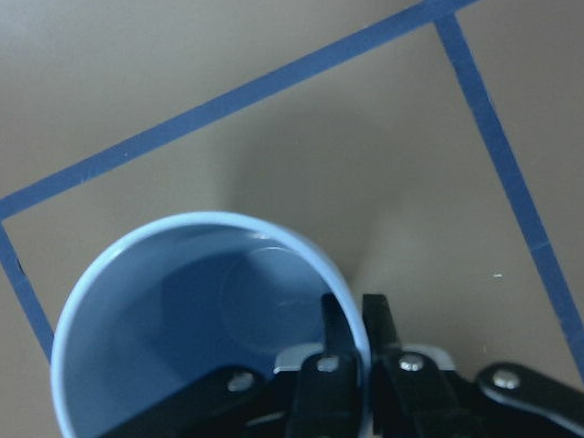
For my depth test, please say which of the surface at [532, 310] and the surface at [469, 404] is the farther object. Answer: the surface at [532, 310]
Please tell me the depth of the surface at [303, 277] as seen from the camera. Answer: 23 centimetres
The surface at [182, 93]: less than 10 centimetres from camera? Answer: no
is the camera less than 50 centimetres away from the surface at [126, 45] Answer: yes
distance from camera to the surface at [427, 40]? Answer: 22 centimetres
camera to the surface at [310, 295] distance pls Answer: 23 centimetres
